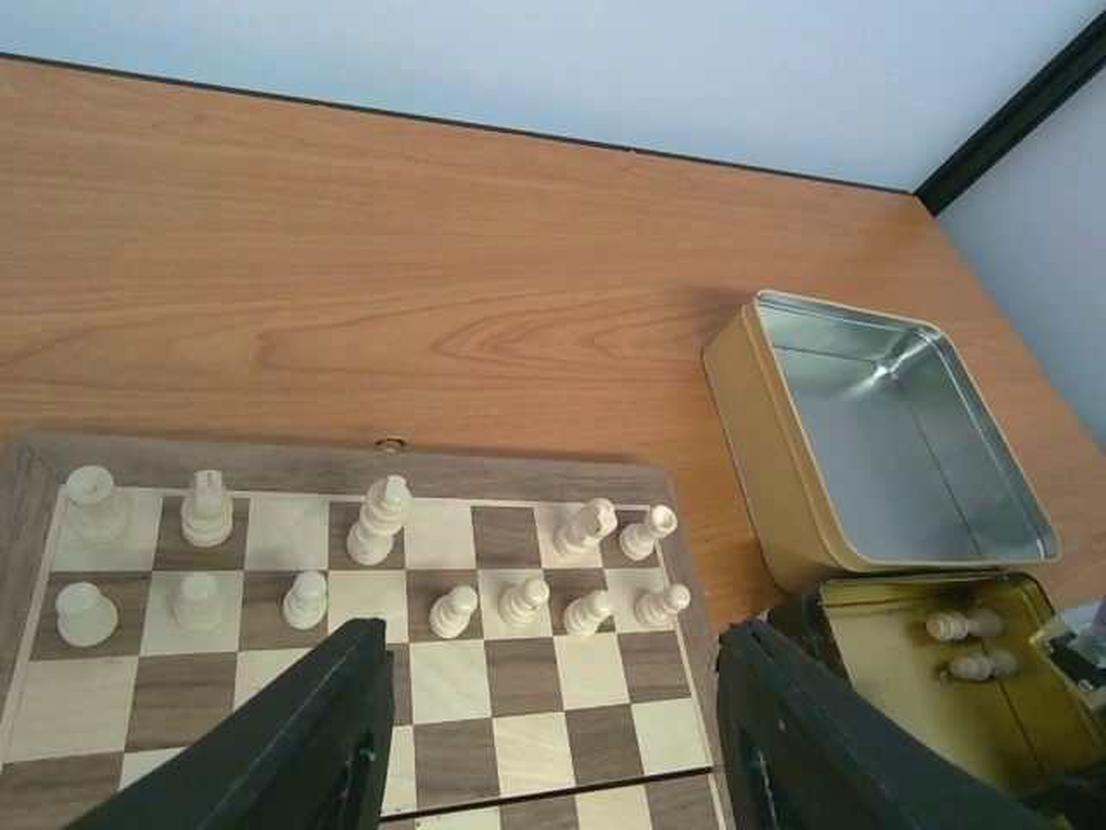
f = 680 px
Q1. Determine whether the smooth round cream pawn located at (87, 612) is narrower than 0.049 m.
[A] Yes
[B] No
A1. A

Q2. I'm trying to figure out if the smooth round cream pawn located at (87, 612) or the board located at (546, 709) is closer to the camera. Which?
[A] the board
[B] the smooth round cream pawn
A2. B

